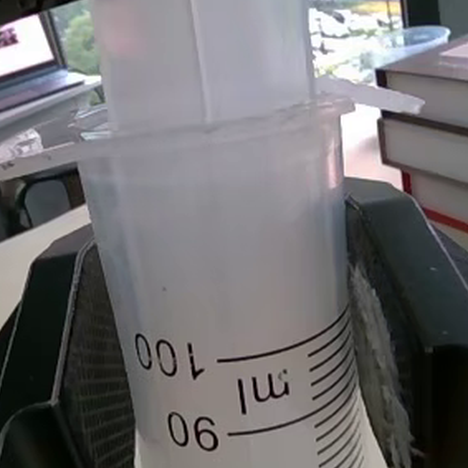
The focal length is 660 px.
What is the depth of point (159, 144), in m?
0.07
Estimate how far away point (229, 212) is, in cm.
7.4
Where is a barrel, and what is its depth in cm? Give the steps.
Location: (224, 280)
Edges: (118, 336), (346, 299)
Size in pixels = sqrt((346 - 118)^2 + (336 - 299)^2) = 231 px
True size ≈ 2.9 cm
Depth = focal length * true size / size in pixels = 660 * 2.9 / 231 = 8.3 cm
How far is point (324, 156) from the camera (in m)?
0.08
